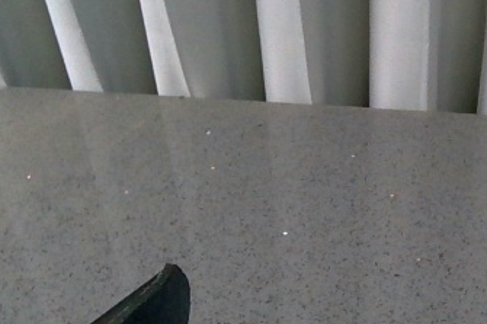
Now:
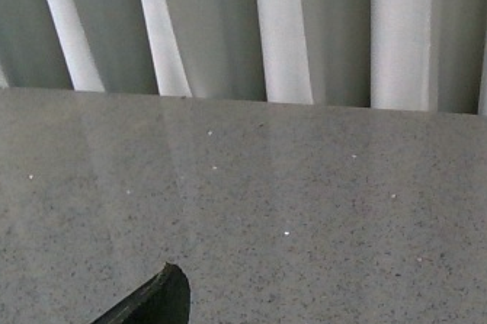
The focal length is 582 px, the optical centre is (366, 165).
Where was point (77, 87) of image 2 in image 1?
[75, 87]
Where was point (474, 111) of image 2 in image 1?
[473, 110]
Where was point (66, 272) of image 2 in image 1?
[63, 273]
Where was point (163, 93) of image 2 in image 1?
[162, 93]
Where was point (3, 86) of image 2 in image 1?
[1, 86]
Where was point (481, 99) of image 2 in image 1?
[480, 98]
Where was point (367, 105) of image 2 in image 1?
[365, 104]
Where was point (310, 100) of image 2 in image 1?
[309, 100]
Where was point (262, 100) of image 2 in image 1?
[261, 100]
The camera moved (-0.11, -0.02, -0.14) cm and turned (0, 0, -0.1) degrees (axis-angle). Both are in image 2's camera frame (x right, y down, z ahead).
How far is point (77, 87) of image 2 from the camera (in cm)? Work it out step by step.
In image 1: (75, 87)
Lens distortion: small
Without the rotation = (75, 87) rotated by (0, 0, 0.1) degrees = (75, 86)
Shift in x = 75 - 77 = -2 px, too small to triangulate
Estimated depth ≈ 73.8 cm
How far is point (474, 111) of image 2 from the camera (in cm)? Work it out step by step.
In image 1: (473, 110)
Lens distortion: small
Without the rotation = (473, 110) rotated by (0, 0, 0.1) degrees = (473, 110)
Shift in x = 473 - 474 = -1 px, too small to triangulate
Estimated depth ≈ 72.5 cm
